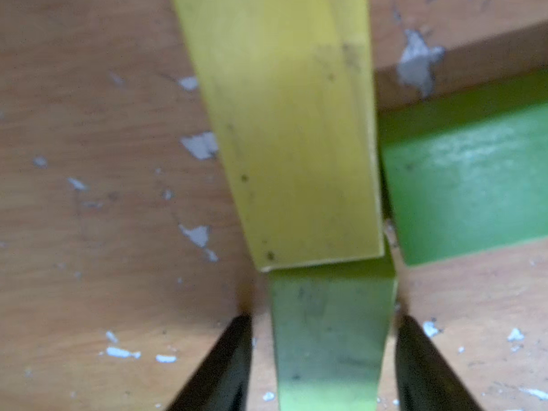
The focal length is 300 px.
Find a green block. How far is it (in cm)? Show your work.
Position in the image: (326, 335)
Edges: (274, 348), (385, 339)
Size in the image = √((385 - 274)² + (348 - 339)²) = 111 px
Physical size ≈ 2.7 cm
Distance from the camera = focal length × physical size / size in the image = 300 × 2.7 / 111 = 7.3 cm
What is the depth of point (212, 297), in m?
0.089
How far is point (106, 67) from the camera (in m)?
0.060
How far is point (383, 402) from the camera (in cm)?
11.4
